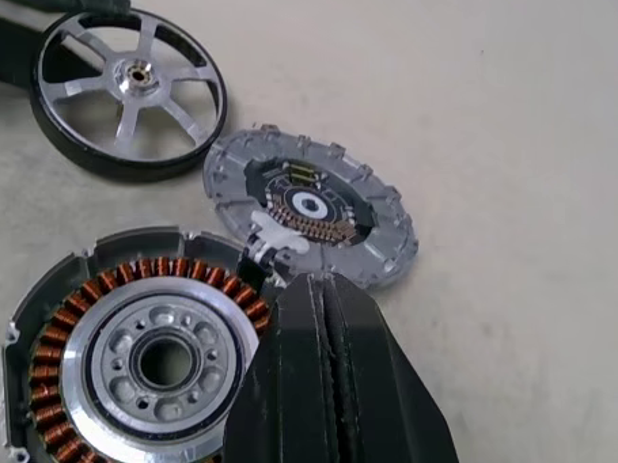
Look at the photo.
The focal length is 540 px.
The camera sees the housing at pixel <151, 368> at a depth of 14.2 cm.
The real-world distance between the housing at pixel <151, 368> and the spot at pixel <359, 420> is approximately 9.2 cm.
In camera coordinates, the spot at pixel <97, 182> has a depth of 18.4 cm.
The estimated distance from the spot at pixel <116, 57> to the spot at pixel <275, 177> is 7.6 cm.
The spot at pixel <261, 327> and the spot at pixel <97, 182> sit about 8.3 cm from each other.
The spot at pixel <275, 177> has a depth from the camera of 19.8 cm.
